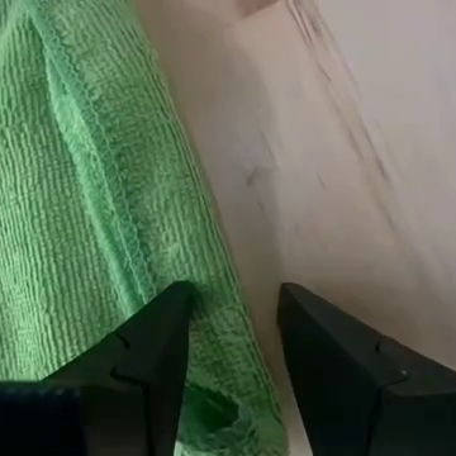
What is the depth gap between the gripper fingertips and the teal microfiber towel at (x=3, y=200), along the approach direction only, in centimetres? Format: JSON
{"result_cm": 2.7}

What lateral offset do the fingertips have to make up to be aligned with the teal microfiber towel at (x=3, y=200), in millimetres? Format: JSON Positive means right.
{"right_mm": -73}

